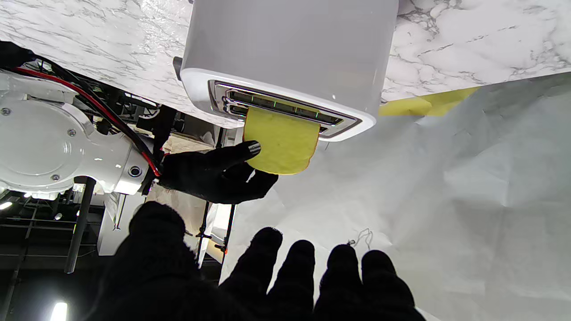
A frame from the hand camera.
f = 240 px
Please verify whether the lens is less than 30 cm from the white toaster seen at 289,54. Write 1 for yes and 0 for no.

1

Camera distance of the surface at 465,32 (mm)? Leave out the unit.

326

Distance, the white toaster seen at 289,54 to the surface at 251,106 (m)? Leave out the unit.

0.085

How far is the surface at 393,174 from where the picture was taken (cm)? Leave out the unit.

79.9

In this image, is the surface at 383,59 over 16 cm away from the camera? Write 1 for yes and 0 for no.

1

